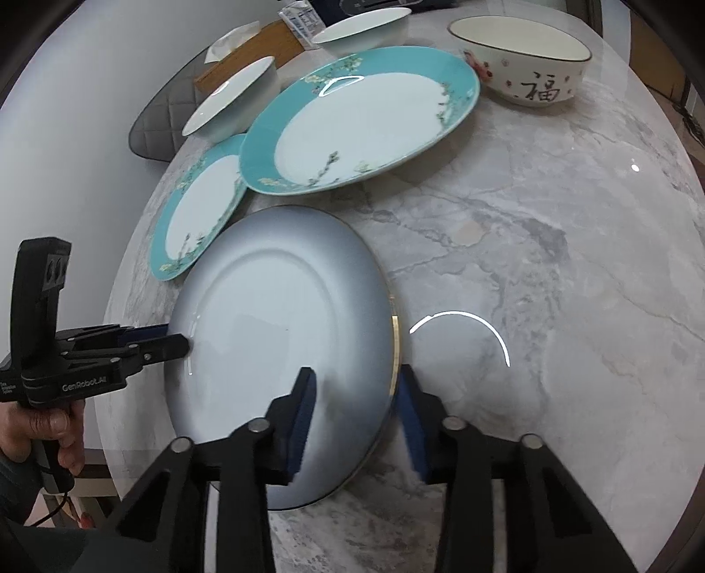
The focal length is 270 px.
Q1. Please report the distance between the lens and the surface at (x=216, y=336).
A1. That's 18.1cm.

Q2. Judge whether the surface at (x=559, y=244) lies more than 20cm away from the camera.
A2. no

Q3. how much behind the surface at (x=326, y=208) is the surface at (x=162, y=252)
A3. I'd say 8.1cm.

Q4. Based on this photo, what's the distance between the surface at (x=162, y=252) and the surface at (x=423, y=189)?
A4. Roughly 29.2cm.

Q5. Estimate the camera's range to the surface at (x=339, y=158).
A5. It's roughly 18.8cm from the lens.

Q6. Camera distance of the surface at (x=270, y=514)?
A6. The camera is 13.4cm from the surface at (x=270, y=514).

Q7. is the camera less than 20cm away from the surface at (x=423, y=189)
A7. yes

